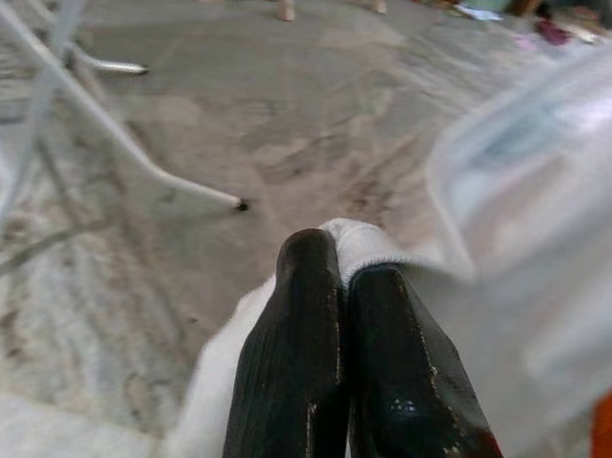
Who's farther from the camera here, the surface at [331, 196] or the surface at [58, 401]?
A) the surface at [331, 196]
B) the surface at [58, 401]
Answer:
A)
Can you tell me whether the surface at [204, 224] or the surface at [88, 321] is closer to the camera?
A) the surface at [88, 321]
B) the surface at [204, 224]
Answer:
A)
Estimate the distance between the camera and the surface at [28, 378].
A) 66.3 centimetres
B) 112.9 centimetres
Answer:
A)
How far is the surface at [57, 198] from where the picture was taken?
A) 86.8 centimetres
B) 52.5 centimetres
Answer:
A)
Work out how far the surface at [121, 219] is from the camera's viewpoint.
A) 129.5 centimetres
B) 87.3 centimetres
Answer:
B)
